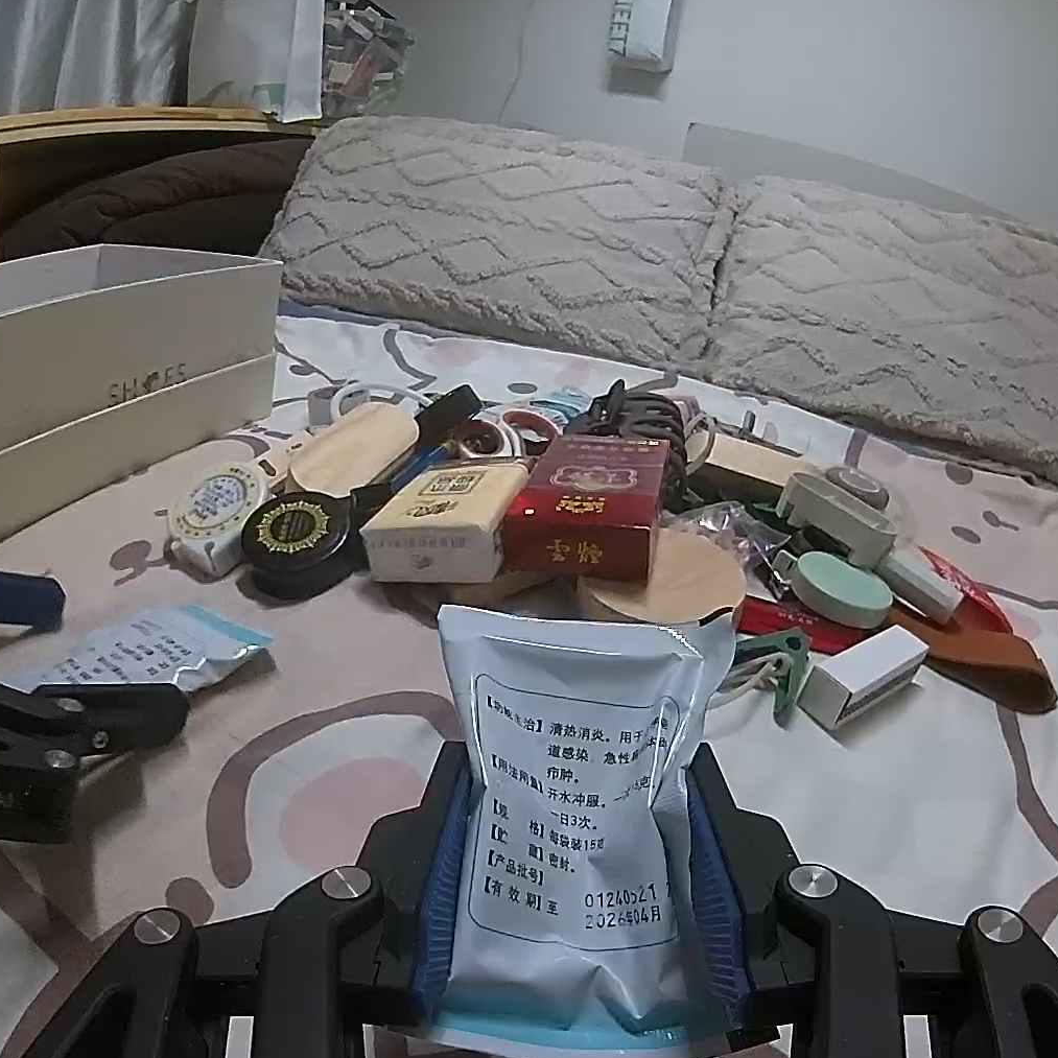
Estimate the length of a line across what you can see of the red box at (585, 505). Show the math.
Actual size: about 5.6 cm
Edge pixels: (514, 498), (658, 513)
Size in pixels = sqrt((658 - 514)^2 + (513 - 498)^2) = 145 px
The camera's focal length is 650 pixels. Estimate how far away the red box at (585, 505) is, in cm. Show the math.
Distance from the camera = focal length * actual size / size in pixels = 650 * 5.6 / 145 = 25.1 cm
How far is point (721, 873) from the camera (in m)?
0.082
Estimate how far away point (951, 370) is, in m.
0.643
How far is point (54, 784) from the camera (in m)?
0.094
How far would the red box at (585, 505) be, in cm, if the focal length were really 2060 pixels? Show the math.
Distance from the camera = focal length * actual size / size in pixels = 2060 * 5.6 / 145 = 79.6 cm
